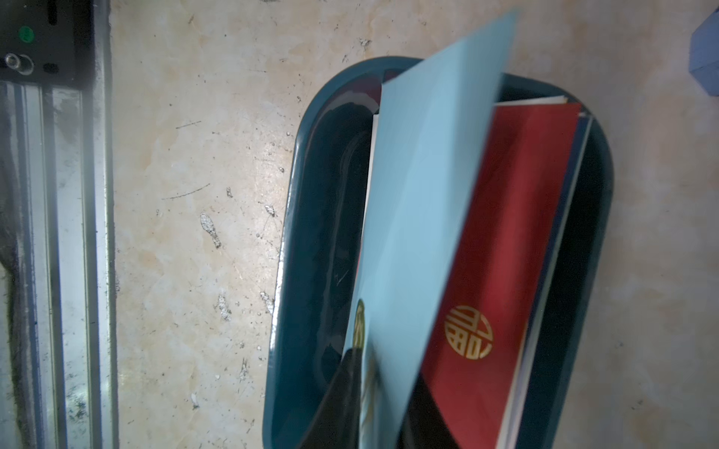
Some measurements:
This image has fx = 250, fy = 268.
**What's the depth of the red envelope at (514, 232) in this frame (m)? Answer in a sentence.**
It's 0.110 meters away.

**Report the horizontal and vertical correction that brings the gripper in line with the red envelope at (514, 232). In m, please. Tell me briefly.**
Approximately 0.062 meters to the right and 0.034 meters up.

